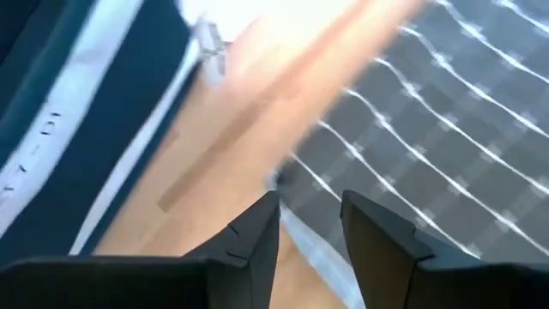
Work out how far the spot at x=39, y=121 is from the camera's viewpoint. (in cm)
14.4 cm

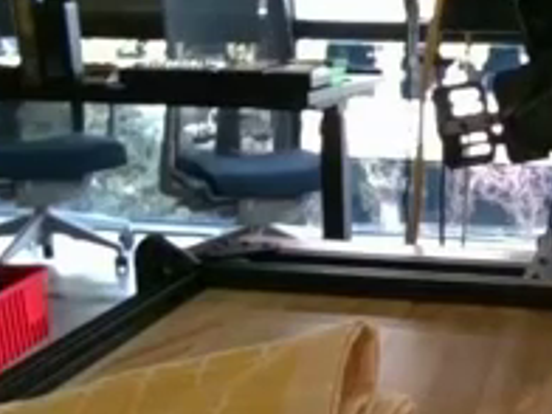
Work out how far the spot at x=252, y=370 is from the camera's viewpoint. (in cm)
40.7 cm

